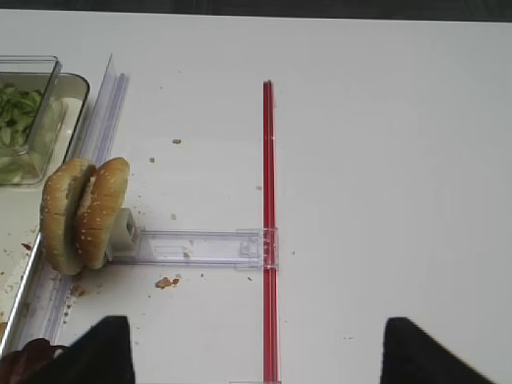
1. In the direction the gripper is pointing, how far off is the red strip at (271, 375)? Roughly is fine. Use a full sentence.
The approach depth from the fingertips to the red strip at (271, 375) is about 18 centimeters.
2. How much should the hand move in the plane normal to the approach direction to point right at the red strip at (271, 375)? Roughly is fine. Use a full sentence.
To center the red strip at (271, 375) on the tool axis, the gripper moves 1 centimeter to the right and 15 centimeters down.
